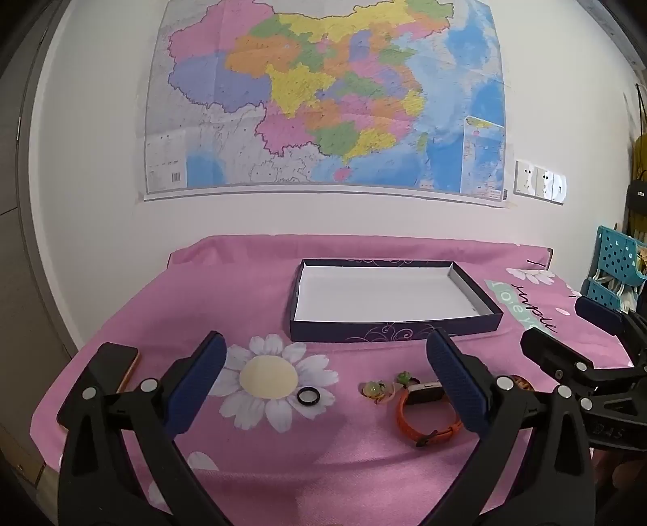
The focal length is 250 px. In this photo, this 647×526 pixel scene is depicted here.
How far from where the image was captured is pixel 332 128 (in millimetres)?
457

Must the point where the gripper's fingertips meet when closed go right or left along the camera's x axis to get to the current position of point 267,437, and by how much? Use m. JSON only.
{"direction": "left", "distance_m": 0.050}

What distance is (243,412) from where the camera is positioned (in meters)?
0.191

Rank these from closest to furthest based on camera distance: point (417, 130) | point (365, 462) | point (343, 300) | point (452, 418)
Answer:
point (365, 462)
point (452, 418)
point (343, 300)
point (417, 130)

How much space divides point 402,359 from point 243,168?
469 mm

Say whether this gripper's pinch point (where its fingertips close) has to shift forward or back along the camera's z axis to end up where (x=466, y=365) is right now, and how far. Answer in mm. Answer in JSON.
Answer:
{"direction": "back", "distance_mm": 58}

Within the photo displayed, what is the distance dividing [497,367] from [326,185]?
0.449m

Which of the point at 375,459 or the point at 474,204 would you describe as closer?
the point at 375,459

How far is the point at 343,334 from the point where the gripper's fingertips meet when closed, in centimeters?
16.7

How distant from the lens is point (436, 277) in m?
0.452

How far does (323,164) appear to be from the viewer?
1.600ft

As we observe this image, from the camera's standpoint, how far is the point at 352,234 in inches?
21.48

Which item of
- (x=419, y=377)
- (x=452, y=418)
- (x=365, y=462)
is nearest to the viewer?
(x=365, y=462)

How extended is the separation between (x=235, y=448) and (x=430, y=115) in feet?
2.063

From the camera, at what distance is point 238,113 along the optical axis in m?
0.442

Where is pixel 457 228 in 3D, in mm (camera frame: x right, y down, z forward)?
(318, -78, 537)

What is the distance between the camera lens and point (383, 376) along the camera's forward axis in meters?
0.242

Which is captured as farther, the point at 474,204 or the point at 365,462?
the point at 474,204

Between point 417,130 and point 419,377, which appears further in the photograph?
point 417,130

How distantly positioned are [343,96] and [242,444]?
22.41 inches

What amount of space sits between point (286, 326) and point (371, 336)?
11.3 centimetres

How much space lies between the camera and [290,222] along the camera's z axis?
536mm

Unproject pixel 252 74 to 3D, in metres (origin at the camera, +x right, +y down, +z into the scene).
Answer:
(-0.156, -0.400, 0.405)

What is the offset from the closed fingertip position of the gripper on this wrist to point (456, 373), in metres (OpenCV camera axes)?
(0.048, 0.006, -0.056)

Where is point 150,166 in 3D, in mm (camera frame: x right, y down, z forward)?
(-438, -236, 476)

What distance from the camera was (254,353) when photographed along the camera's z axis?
269mm

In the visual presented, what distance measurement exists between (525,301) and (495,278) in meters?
0.091
